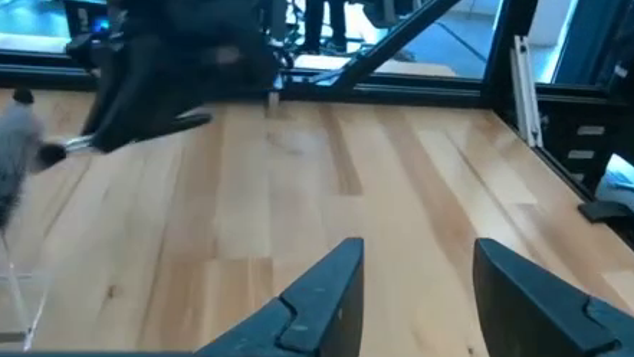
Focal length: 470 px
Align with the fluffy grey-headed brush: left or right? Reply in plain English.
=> From the hand's current position, the fluffy grey-headed brush is to the left.
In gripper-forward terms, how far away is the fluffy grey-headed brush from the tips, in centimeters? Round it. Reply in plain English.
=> Along where the gripper points, the separation between its tips and the fluffy grey-headed brush is 9 cm.
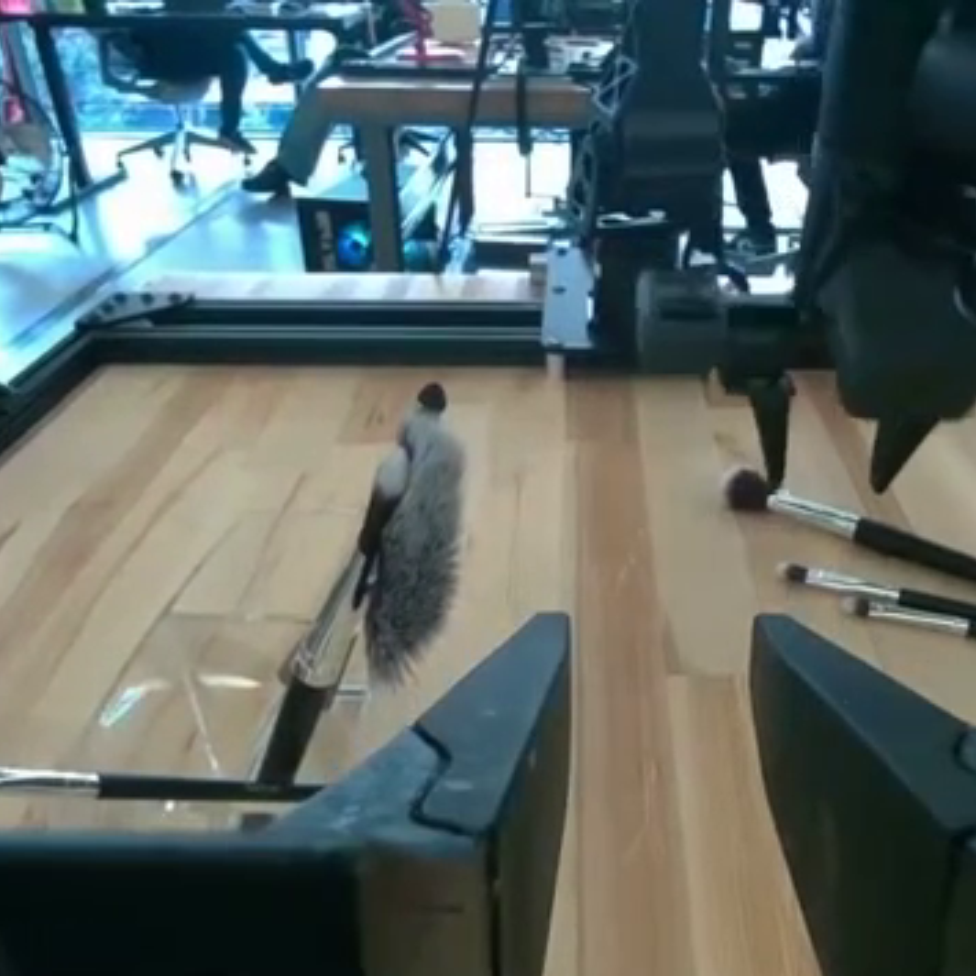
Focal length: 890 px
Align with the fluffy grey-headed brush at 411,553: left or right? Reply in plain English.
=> From the hand's current position, the fluffy grey-headed brush at 411,553 is to the left.
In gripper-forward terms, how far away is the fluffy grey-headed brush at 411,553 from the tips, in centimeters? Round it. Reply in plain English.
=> Along where the gripper points, the separation between its tips and the fluffy grey-headed brush at 411,553 is 10 cm.
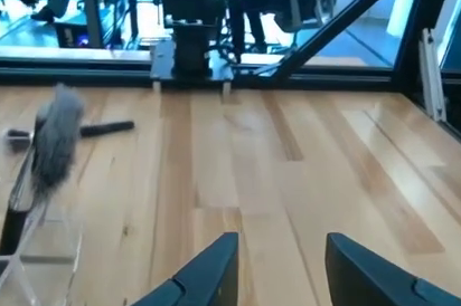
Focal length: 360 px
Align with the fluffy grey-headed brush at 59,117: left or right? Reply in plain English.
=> From the hand's current position, the fluffy grey-headed brush at 59,117 is to the left.
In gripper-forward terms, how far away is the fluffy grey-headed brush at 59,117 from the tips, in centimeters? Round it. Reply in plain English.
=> Along where the gripper points, the separation between its tips and the fluffy grey-headed brush at 59,117 is 10 cm.
